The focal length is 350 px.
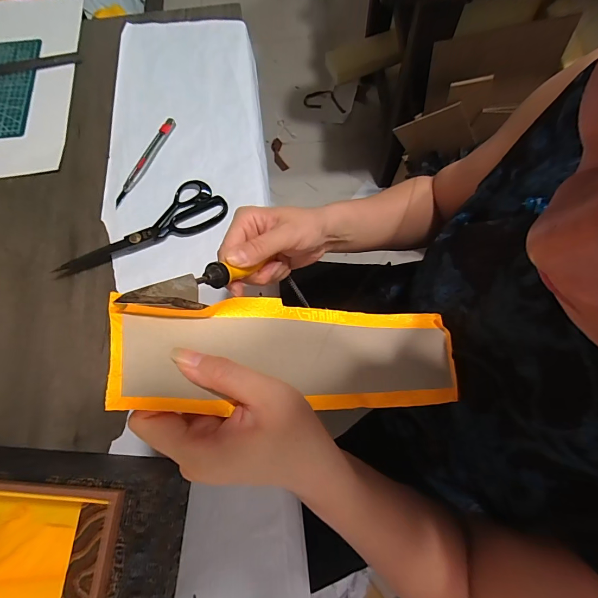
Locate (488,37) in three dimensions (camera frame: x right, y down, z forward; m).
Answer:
(0.453, -0.626, 0.841)

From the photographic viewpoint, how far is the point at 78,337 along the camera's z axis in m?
0.454

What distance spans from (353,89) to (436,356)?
148.3 centimetres

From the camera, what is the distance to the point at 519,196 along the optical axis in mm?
271

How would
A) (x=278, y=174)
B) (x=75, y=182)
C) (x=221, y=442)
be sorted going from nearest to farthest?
(x=221, y=442), (x=75, y=182), (x=278, y=174)

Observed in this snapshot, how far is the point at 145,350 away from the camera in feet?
0.683

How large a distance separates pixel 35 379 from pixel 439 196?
0.549 meters

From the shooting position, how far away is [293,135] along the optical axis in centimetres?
143.2

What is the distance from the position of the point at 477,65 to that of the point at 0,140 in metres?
1.040

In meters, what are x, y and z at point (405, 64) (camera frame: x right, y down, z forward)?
(0.278, -0.616, 0.921)

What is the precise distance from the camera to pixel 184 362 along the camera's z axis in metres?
0.212

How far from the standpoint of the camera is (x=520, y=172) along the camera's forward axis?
27.7cm

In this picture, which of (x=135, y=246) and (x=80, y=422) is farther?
(x=135, y=246)

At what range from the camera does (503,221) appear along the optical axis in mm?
279

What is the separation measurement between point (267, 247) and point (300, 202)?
1.049m

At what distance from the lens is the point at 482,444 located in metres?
0.285

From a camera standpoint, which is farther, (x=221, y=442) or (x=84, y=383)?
(x=84, y=383)

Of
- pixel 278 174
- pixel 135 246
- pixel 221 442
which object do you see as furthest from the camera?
pixel 278 174

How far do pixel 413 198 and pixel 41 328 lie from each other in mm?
504

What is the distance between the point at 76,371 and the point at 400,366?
39.5cm

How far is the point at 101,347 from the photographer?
1.466 feet

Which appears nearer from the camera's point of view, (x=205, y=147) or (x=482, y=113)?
(x=205, y=147)

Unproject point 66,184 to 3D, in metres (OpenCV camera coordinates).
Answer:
(-0.355, -0.175, 0.536)
